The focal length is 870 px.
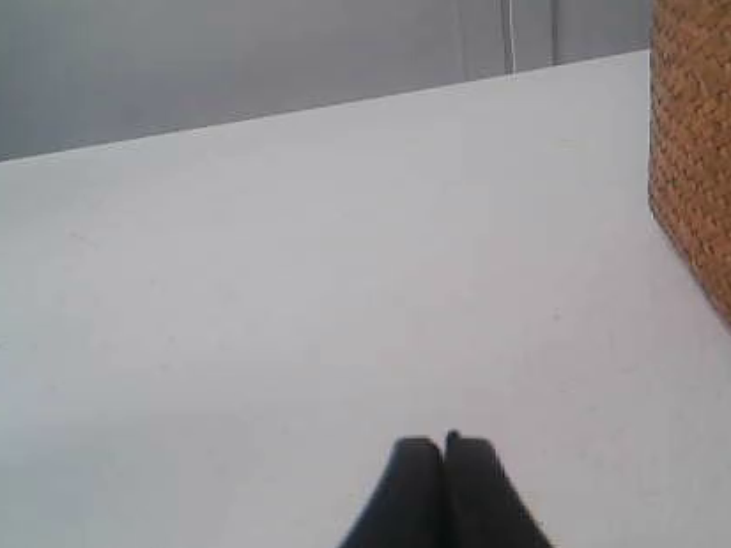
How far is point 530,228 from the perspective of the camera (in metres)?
0.506

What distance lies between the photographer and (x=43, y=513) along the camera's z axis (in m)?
0.363

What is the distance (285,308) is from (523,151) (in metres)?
0.234

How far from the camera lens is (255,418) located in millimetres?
394

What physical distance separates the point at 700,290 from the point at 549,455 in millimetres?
140

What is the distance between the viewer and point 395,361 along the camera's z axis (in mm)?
414

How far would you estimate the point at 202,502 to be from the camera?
353 millimetres

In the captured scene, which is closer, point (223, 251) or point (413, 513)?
point (413, 513)

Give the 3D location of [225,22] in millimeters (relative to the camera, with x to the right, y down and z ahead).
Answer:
(-136, -247, 867)

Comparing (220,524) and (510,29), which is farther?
(510,29)

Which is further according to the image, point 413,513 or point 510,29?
point 510,29

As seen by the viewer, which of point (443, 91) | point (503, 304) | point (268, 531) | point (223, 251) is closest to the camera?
point (268, 531)

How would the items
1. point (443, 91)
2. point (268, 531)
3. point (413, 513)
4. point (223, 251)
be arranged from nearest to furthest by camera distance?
point (413, 513)
point (268, 531)
point (223, 251)
point (443, 91)

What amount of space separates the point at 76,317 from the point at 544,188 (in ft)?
0.946

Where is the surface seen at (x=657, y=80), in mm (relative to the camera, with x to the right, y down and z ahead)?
(131, -87, 384)

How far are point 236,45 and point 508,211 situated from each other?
1.482 feet

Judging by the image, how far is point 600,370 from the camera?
38.6 centimetres

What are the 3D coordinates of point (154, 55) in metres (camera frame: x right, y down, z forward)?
(-0.204, -0.213, 0.870)

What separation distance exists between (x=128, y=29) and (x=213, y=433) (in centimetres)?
57.9

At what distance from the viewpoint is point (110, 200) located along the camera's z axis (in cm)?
63.5

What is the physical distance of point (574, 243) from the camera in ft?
1.589

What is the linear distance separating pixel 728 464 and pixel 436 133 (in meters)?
0.397

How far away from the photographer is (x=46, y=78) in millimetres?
862
